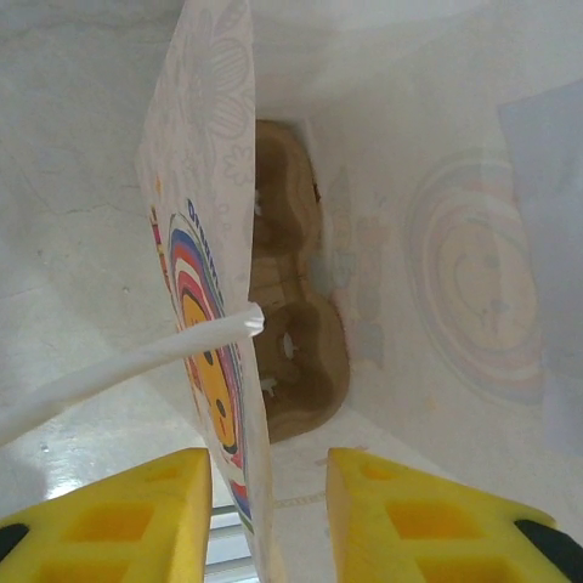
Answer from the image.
How far forward along the approach axis does the brown cup carrier seen at <296, 341> sit relative to the gripper's fingertips? Tell me briefly.
24.1 cm forward.
Is the brown cup carrier seen at <296, 341> leftward or rightward of the gripper? Answer in a sentence.
For the brown cup carrier seen at <296, 341>, it's right.
